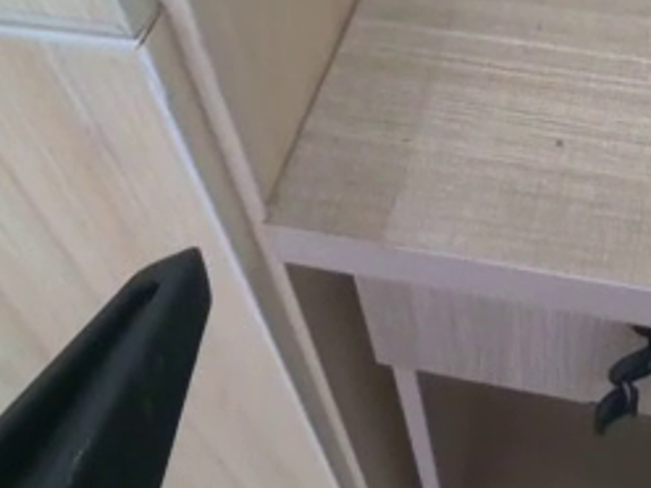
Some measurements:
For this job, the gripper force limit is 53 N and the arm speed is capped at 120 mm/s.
Range to the point located at (626, 379) in inches? Round it.
=> 14
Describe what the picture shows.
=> A black gripper finger is in front of pale wood-grain furniture, with a flat top, a panel beside it and a small dark twisted item at the right edge.
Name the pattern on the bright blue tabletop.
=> It's not blue; it's pale wood grain.
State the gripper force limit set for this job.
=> The gripper force limit is 53 N.
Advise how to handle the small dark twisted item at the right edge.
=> Grip it gently, without yanking.
